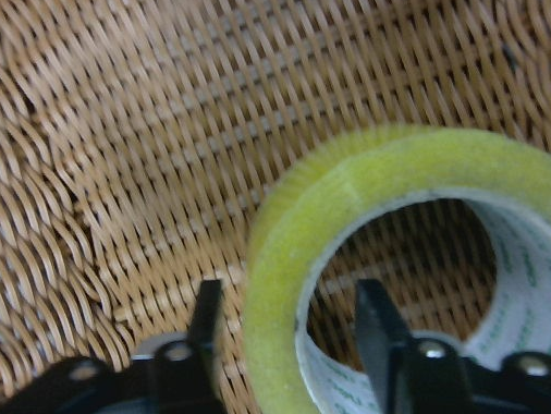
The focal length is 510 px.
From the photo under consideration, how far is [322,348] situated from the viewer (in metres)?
0.220

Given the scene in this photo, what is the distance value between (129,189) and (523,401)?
0.523 feet

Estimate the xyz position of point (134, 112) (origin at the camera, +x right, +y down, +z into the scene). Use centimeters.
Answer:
(-5.8, -3.9, 20.5)

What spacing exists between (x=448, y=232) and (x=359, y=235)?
1.38 inches

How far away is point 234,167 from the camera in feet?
0.682

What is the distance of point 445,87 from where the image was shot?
0.654ft

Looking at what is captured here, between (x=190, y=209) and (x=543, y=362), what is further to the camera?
(x=190, y=209)

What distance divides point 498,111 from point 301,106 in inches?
3.02

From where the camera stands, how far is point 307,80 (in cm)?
20.0

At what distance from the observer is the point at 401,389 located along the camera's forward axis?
0.116 m

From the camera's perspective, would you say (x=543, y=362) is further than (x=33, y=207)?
No

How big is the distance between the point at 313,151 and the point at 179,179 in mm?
56

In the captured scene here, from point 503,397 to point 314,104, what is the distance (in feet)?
0.410

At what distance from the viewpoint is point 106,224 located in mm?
214

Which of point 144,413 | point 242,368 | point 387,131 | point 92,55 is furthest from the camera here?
point 242,368

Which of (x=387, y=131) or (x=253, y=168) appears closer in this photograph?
(x=387, y=131)

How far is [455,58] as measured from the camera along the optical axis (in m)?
0.198

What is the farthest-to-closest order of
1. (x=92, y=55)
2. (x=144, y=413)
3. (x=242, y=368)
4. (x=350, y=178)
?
(x=242, y=368) → (x=92, y=55) → (x=350, y=178) → (x=144, y=413)

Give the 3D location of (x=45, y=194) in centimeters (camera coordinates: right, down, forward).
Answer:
(-9.9, -0.5, 21.4)

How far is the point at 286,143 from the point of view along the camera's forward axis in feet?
0.673

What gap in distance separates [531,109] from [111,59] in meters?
0.167

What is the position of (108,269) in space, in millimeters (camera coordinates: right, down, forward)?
(-72, 27, 218)

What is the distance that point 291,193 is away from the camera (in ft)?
0.546
